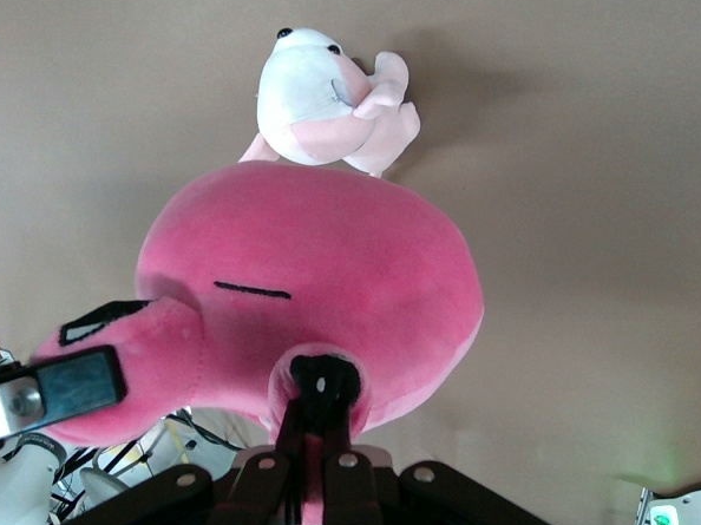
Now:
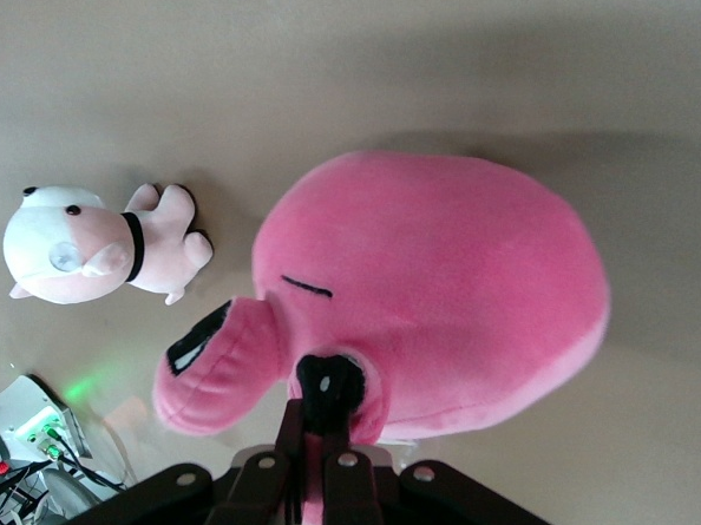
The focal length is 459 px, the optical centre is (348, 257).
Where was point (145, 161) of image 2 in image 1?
[345, 31]
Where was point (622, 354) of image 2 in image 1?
out of view
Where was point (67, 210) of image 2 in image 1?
[330, 49]
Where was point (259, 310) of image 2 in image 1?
moved
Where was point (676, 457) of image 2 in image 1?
out of view
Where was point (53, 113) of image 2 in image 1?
out of view
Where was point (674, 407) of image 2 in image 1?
out of view
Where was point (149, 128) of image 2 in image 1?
out of view
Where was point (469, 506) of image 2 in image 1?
on the gripper
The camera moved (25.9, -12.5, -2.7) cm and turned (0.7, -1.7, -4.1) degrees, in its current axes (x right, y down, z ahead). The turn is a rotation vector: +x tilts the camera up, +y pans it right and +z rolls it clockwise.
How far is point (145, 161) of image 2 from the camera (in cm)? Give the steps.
Same point in image 1: (345, 31)
Lens distortion: small
With the camera's turn undone = (345, 31) rotated by (-0.7, 1.7, 4.1) degrees = (374, 39)
Parallax in x = 374 - 145 = 229 px
Pixels from centre = 374 - 348 = 26 px
Depth = (focal length * move right - pixels from centre * move ahead) / parallax = (459 * 25.9 - 26 * (-2.7)) / 229 = (11888.1 - (-70.2)) / 229 = 11958.3 / 229 = 52.2 cm
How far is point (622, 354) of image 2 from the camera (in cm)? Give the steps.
Same point in image 1: out of view, so can't triangulate
Depth by eye ~ 34.3 cm
